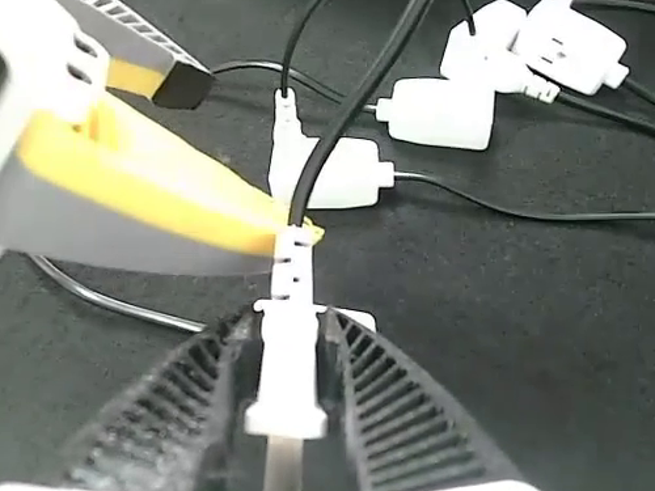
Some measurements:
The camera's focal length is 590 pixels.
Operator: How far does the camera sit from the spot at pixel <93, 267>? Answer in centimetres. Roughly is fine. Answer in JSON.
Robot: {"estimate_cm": 27}
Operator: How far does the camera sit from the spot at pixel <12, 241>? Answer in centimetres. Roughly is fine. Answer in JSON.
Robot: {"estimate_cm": 10}
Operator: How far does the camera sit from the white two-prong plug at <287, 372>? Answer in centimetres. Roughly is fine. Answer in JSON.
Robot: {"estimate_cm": 12}
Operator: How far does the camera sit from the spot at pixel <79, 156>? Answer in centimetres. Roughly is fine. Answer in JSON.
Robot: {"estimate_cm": 9}
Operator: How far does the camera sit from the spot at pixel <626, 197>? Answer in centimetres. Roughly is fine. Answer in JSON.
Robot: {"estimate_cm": 27}
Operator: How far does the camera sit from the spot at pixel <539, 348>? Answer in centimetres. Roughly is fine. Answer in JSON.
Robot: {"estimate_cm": 23}
